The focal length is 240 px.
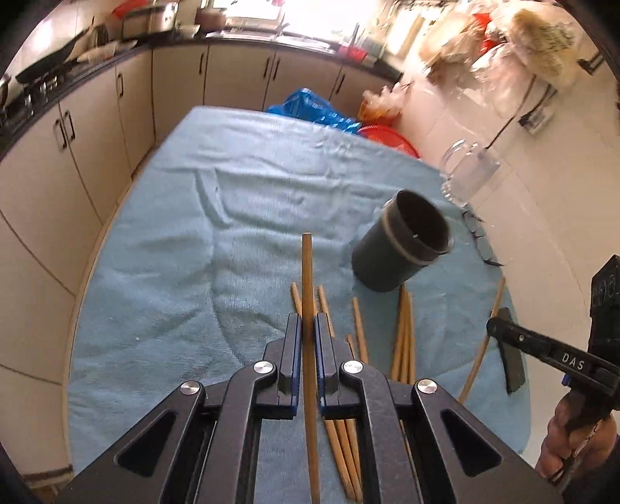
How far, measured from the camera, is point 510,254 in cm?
47.8

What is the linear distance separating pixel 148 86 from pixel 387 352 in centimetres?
161.0

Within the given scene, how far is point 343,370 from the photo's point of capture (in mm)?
73

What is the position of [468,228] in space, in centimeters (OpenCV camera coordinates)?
(35.2, -6.7, 43.7)

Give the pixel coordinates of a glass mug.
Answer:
[465, 175]

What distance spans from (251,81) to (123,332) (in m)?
1.346

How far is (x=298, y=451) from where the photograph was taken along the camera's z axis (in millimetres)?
160

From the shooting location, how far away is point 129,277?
0.634ft

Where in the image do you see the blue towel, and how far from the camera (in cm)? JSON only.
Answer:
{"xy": [186, 240], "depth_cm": 23.7}

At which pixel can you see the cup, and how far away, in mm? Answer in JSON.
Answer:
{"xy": [403, 240], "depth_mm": 208}

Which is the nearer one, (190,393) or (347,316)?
(190,393)

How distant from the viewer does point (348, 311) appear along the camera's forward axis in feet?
0.829

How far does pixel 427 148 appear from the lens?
0.841 meters

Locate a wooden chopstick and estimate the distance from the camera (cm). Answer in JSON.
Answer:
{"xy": [307, 271], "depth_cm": 13.9}

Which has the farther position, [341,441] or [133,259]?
[133,259]

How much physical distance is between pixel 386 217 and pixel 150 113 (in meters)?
1.582

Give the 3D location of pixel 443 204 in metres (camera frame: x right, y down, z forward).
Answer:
(0.292, -0.117, 0.449)

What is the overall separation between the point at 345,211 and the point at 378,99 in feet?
3.237

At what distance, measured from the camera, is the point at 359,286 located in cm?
27.4

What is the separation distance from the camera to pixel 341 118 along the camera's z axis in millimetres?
674

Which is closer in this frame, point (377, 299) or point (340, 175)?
point (377, 299)
